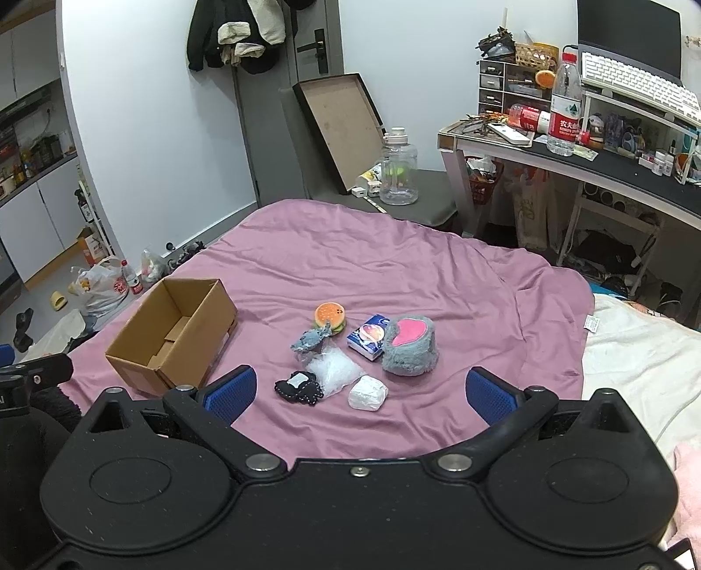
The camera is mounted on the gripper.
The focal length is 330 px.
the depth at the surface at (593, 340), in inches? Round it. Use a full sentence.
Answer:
From the viewpoint of this photo, the surface at (593, 340) is 18 inches away.
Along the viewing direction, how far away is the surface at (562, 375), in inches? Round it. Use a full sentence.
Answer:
The surface at (562, 375) has a depth from the camera of 16 inches.
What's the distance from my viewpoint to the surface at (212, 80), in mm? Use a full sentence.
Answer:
The surface at (212, 80) is at a depth of 1356 millimeters.
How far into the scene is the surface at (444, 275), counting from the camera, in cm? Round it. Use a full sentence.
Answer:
From the lens, the surface at (444, 275) is about 60 centimeters away.
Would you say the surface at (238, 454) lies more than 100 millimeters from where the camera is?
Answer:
no
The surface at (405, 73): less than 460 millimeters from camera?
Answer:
no
